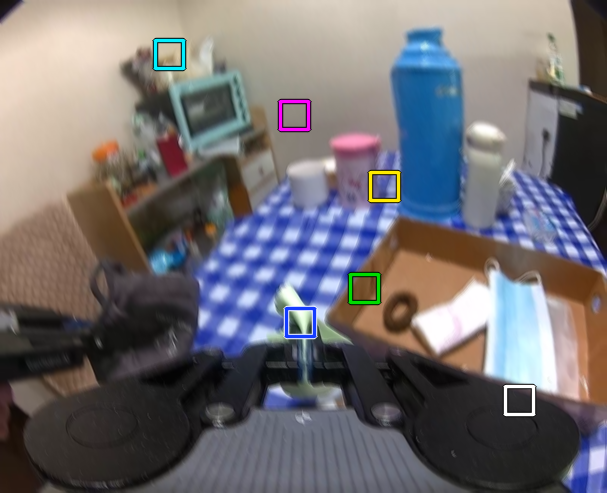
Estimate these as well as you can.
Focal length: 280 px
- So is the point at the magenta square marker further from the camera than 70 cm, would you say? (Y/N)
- Y
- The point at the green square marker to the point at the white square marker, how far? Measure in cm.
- 28.7 cm
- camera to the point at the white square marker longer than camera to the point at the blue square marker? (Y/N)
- N
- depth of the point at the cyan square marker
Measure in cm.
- 104.4 cm
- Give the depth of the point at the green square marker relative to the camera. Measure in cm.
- 33.6 cm
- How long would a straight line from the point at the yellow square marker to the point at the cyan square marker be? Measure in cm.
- 131.7 cm
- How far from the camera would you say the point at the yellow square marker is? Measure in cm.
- 63.0 cm
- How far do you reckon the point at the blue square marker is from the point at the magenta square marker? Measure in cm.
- 131.4 cm
